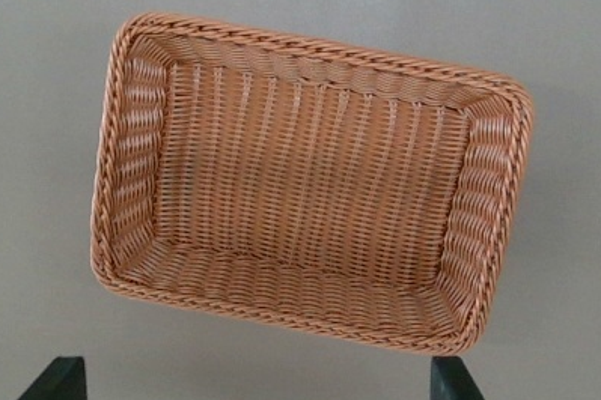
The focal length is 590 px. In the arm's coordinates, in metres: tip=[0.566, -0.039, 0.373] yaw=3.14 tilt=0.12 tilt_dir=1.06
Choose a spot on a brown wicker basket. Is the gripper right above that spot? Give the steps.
Brown wicker basket: at (308, 184)
Spot straight below the gripper: (310, 137)
Offset right in the picture ≈ -0.002 m
Offset up in the picture ≈ -0.043 m
Picture right, in the arm's axes = (cos(yaw), sin(yaw)) = (cos(3.14), sin(3.14)) = (-1.000, 0.002)
Picture up, in the arm's axes = (-sin(yaw), cos(yaw)) = (-0.002, -1.000)
Move = offset right × picture right + offset up × picture up = -0.002 × (-1.000, 0.002) + (-0.043) × (-0.002, -1.000) = (0.002, 0.043) m
Goal = tip + move = (0.566, -0.039) + (0.002, 0.043) = (0.568, 0.004) m
Distance to move = √(0.002² + 0.043²) = 0.043 m
Lined up (within 0.02 m)? 0.043 ≥ 0.02, so no
